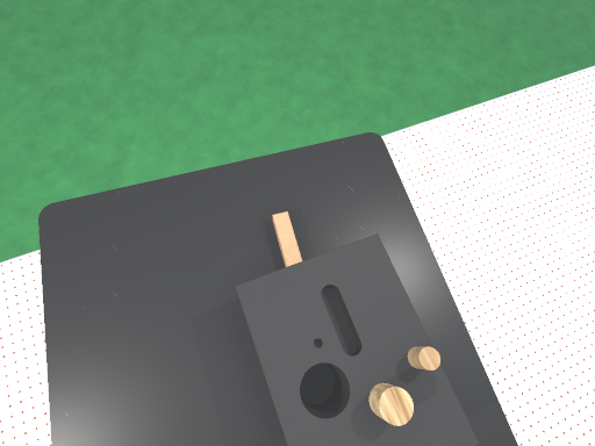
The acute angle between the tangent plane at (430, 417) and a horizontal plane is 0°.
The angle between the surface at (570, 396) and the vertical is 90°.
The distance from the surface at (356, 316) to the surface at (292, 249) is 0.10 meters.
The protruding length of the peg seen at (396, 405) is 0.03 meters.
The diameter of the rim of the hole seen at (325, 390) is 0.04 meters.
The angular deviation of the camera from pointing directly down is 20°.
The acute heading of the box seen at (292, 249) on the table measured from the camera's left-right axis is 74°.
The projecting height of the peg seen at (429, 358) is 0.02 meters.
